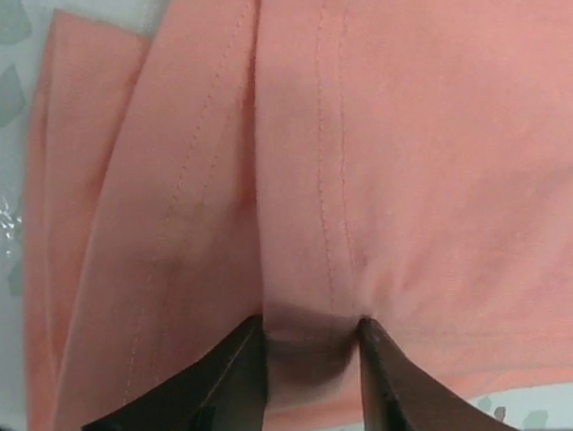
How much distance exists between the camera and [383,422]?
0.073 meters

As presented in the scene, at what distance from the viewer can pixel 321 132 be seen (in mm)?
139

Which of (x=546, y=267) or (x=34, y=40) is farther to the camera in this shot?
(x=546, y=267)

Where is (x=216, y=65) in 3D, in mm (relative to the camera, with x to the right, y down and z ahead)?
(-17, -37, 130)

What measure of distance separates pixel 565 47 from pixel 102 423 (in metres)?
0.171

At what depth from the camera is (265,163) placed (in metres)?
0.136

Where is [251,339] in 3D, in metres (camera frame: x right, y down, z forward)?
(-0.008, 0.030, 0.121)

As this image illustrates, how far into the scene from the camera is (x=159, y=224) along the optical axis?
13.5 cm

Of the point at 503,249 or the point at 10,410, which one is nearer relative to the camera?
the point at 10,410

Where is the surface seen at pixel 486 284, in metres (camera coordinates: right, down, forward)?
(0.069, 0.024, 0.167)

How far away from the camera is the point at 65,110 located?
0.125m

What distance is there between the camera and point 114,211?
13.1cm

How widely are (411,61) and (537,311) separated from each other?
0.342 ft

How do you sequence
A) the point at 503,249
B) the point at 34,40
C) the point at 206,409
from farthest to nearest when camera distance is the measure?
the point at 503,249 → the point at 34,40 → the point at 206,409

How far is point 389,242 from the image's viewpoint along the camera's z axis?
0.152 m

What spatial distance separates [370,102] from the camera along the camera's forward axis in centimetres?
14.3

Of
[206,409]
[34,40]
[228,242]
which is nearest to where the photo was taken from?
[206,409]

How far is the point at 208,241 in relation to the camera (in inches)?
5.51

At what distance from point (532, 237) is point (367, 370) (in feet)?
0.340

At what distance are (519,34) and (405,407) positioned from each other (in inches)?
5.05

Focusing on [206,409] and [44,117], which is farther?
[44,117]

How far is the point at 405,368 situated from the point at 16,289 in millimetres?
100

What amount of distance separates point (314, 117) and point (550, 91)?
0.280ft
